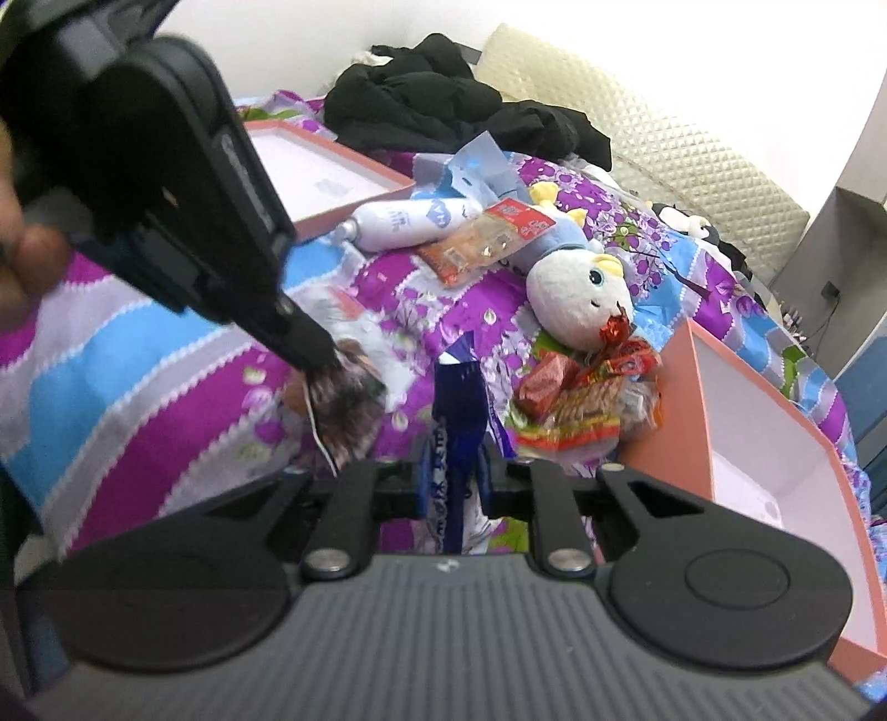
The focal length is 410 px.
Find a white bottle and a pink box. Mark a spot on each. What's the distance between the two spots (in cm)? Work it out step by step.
White bottle: pixel (377, 226), depth ≈ 44.6 cm
Pink box: pixel (731, 441), depth ≈ 43.7 cm
Difference across the image ≈ 52.0 cm
Depth difference = 44.6 - 43.7 = 0.9 cm
Straight-line distance = √(difference across the image² + depth difference²) = √(52.0² + 0.9²) = 52.0 cm
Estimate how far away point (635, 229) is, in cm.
66.8
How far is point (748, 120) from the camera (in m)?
1.40
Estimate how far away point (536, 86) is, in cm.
169.8
